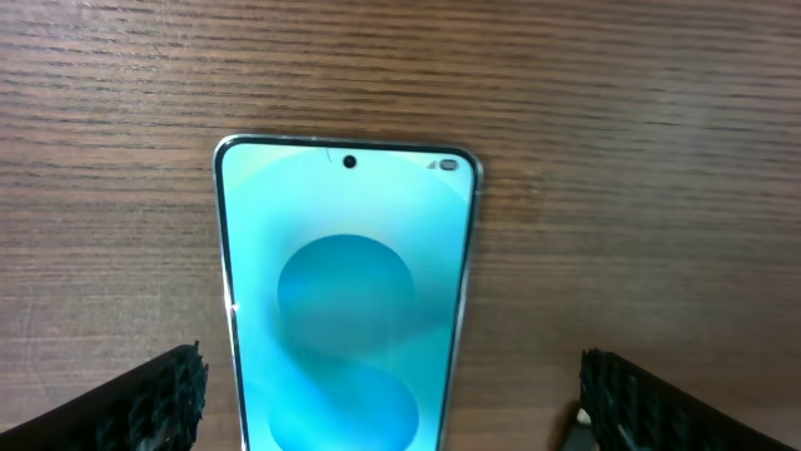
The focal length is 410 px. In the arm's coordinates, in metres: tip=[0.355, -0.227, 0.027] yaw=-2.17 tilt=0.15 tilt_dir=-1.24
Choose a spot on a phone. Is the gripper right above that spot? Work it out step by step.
Phone: pixel (346, 212)
Where the gripper would land: (389, 305)
Offset right in the image ~ -0.012 m
Offset up in the image ~ 0.030 m
Image right, in the arm's axes = (cos(yaw), sin(yaw)) = (cos(-2.17), sin(-2.17)) = (-0.564, -0.826)
Image up, in the arm's axes = (-sin(yaw), cos(yaw)) = (0.826, -0.564)
Move = offset right * image right + offset up * image up = -0.012 * (-0.564, -0.826) + 0.030 * (0.826, -0.564) = (0.032, -0.007) m
Target = tip + move = (0.355, -0.227) + (0.032, -0.007) = (0.387, -0.234) m
Length of the move = sqrt(0.032**2 + (-0.007)**2) = 0.033 m
Lined up (within 0.02 m)? 0.033 >= 0.02, so no
